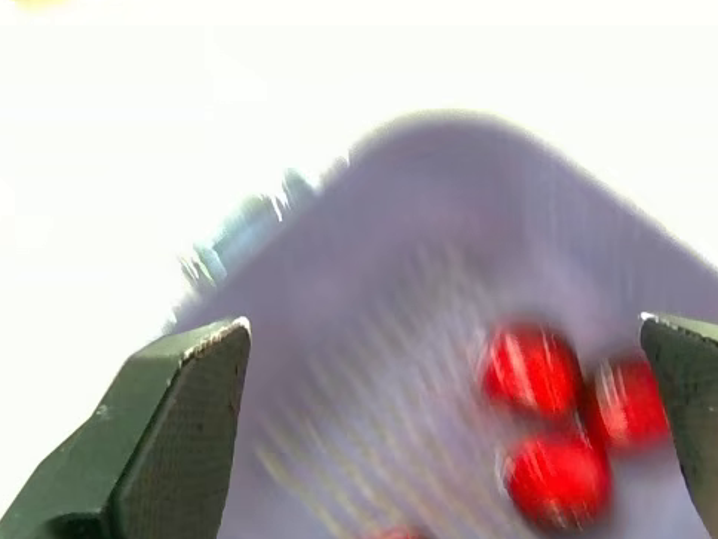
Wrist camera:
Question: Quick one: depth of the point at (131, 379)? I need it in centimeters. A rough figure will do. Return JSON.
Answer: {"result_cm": 7}

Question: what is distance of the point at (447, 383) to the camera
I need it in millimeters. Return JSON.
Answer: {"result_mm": 204}

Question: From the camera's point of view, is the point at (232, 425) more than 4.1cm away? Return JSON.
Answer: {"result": true}

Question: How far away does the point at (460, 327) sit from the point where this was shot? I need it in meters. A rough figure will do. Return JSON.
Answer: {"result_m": 0.21}

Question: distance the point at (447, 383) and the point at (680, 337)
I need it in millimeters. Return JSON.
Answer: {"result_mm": 123}

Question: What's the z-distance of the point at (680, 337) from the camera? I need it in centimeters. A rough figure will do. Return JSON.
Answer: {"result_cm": 9}

